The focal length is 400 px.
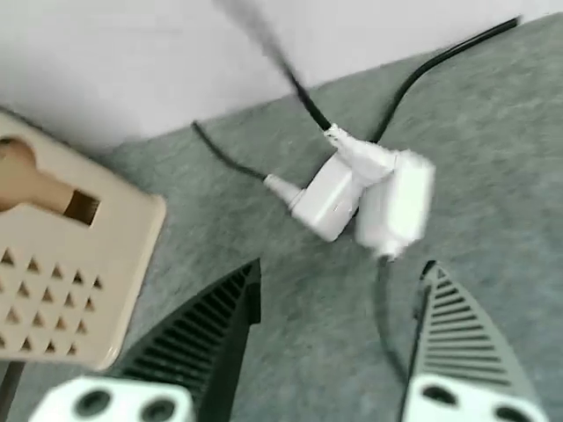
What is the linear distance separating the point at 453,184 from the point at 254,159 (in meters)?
0.14

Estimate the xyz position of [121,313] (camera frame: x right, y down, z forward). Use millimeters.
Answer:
(-114, 73, 285)

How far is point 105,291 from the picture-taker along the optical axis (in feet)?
0.90

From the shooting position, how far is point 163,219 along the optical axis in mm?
314

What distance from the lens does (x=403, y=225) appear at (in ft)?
0.62

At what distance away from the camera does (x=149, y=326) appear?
28.2 cm

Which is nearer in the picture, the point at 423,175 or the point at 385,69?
the point at 423,175

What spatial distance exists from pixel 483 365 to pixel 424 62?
0.715 feet

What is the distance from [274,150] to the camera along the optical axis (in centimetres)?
28.8

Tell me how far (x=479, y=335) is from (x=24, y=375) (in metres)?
0.37

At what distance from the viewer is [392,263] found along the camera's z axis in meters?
0.21

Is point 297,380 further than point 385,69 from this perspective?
No

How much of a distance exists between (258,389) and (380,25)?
8.95 inches

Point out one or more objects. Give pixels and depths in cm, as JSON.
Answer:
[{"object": "blurred white connector", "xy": [400, 202], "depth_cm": 19.1}, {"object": "beige box", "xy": [71, 264], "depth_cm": 25.2}]

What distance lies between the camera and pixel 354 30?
9.81 inches

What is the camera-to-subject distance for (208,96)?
0.31 meters

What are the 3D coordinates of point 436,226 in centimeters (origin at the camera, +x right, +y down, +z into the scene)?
(8.2, 0.8, 20.9)
